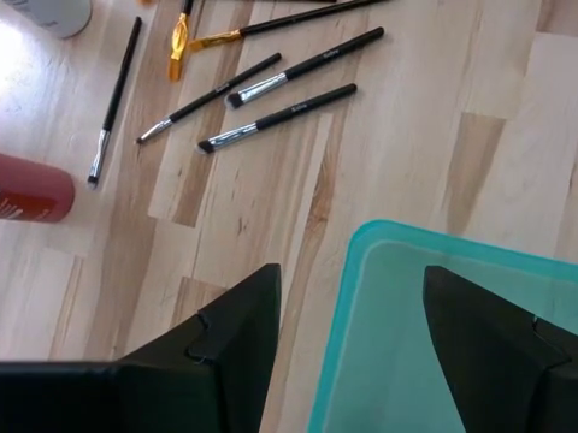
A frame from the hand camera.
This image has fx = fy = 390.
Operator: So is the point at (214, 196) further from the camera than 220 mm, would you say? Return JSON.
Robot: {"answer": true}
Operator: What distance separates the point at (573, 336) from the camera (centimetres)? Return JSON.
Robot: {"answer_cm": 6.3}
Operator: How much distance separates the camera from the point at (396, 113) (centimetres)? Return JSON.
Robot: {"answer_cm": 29.4}
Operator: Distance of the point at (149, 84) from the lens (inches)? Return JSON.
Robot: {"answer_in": 13.5}
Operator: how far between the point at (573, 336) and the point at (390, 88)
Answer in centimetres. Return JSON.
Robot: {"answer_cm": 26.4}
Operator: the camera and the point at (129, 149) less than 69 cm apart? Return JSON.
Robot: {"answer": true}
